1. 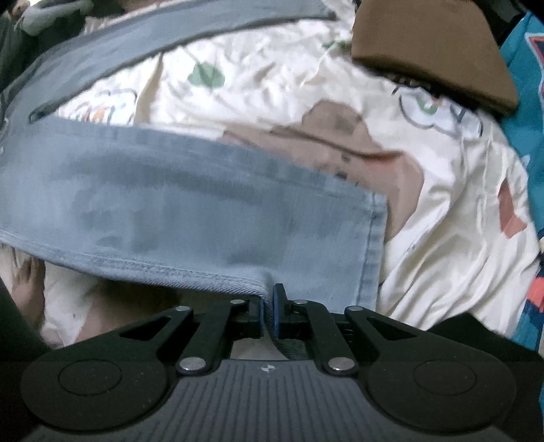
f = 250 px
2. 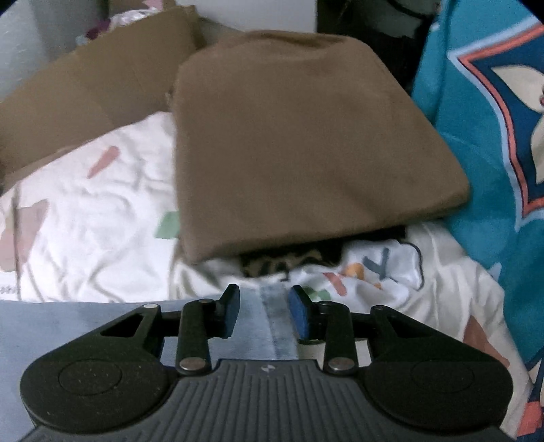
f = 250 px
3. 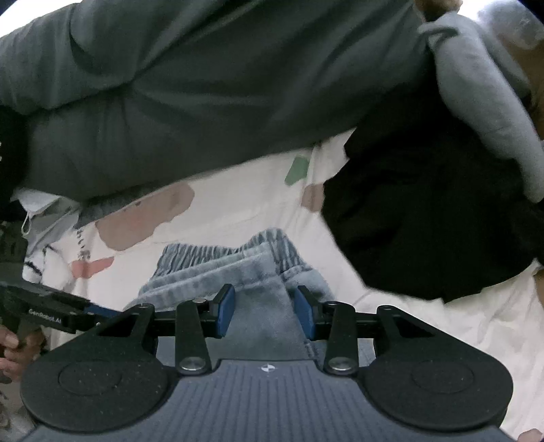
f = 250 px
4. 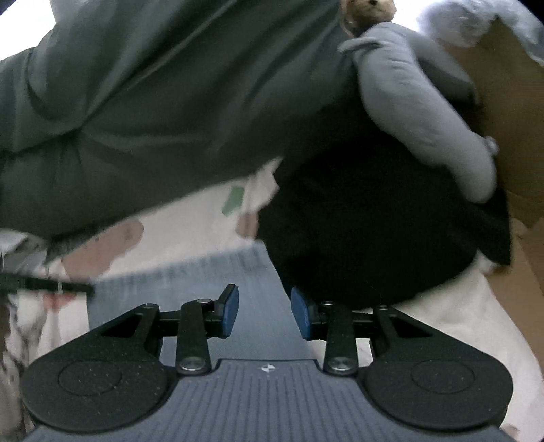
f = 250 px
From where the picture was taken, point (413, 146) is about 9 inches away.
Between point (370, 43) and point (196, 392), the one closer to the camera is point (196, 392).
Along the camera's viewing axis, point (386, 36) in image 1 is 11 inches out.
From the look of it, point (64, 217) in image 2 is 12 inches from the camera.
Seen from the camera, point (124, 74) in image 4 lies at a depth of 10 inches.
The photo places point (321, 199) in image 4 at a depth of 11 inches.
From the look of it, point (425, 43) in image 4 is 10 inches from the camera.
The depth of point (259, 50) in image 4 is 10 inches.
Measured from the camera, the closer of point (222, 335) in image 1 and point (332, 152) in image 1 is point (222, 335) in image 1.
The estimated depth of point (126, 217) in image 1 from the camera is 6 inches.
